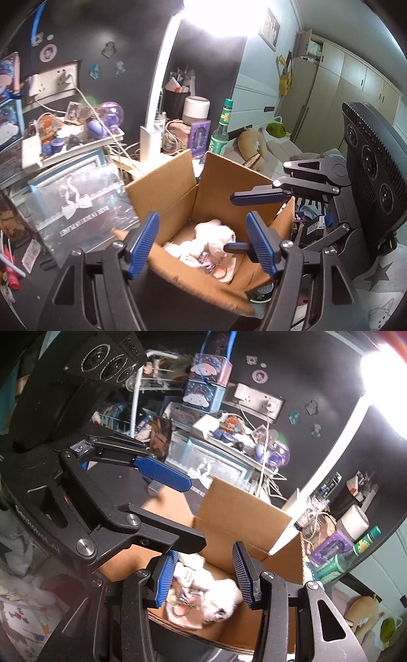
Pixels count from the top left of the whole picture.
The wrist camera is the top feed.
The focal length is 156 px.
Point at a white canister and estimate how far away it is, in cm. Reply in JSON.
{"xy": [195, 109], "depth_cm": 49.7}
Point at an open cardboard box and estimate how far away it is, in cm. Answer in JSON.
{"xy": [223, 185], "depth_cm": 26.4}
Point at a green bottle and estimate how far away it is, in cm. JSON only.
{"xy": [221, 130], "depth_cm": 42.7}
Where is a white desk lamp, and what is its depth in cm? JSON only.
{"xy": [154, 100], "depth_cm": 35.0}
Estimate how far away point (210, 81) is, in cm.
50.5
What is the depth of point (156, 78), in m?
0.309
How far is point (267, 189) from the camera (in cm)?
14.2
